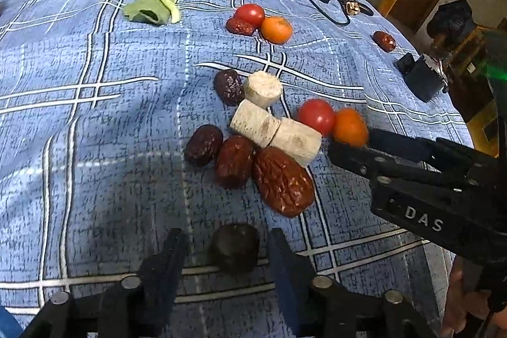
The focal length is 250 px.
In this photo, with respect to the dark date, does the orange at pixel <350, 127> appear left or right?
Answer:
right
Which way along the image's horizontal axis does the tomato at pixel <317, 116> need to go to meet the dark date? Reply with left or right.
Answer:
left
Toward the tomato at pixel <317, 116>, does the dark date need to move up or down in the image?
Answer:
up
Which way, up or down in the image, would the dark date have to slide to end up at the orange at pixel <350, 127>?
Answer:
up
